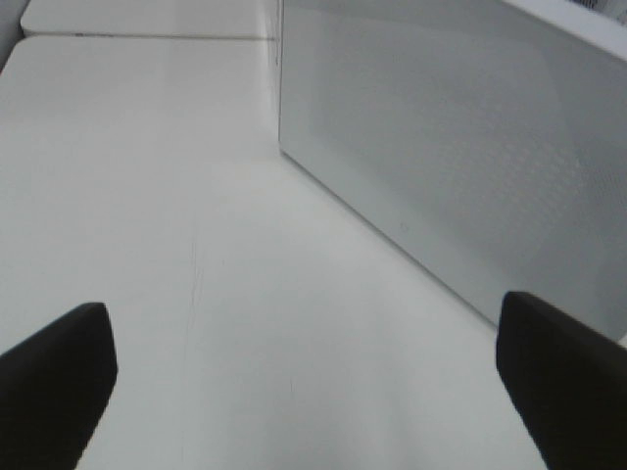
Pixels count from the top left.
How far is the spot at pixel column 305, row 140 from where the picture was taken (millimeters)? 503 millimeters
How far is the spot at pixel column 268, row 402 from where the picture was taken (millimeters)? 372 millimeters
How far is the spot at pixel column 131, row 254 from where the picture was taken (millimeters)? 451 millimeters
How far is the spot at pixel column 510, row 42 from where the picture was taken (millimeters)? 286 millimeters
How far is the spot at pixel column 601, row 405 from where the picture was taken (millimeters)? 85 millimeters
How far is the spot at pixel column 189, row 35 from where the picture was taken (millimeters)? 690 millimeters
